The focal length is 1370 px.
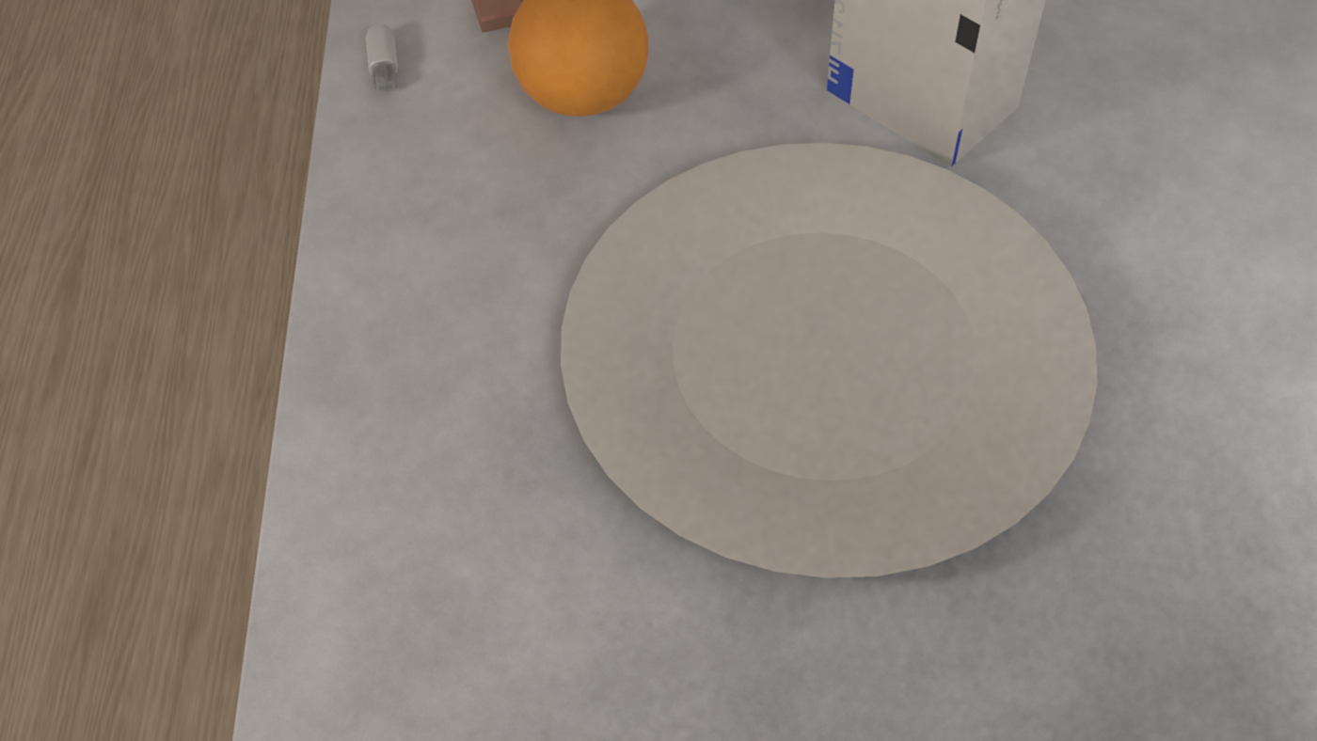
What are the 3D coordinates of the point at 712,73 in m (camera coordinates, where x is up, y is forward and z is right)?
(0.179, 0.822, 0.033)

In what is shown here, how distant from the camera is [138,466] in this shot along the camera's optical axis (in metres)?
1.441

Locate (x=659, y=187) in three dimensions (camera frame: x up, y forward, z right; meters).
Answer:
(0.101, 0.752, 0.001)

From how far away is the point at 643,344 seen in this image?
70.0 centimetres

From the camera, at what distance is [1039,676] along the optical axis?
60.1 cm

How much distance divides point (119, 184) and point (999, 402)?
1.320 meters

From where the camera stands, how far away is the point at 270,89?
1758mm

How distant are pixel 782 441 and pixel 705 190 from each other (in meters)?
0.161

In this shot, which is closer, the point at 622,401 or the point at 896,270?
the point at 622,401

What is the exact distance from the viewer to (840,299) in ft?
2.354

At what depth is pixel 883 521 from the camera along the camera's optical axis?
63.4 cm

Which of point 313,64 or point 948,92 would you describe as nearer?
point 948,92

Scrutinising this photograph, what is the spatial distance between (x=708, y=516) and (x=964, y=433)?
134 mm

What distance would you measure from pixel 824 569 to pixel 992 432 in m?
0.115

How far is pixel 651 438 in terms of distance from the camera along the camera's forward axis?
2.180 feet

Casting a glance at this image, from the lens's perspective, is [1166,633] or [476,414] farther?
[476,414]

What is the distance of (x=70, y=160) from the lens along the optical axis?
1698 mm
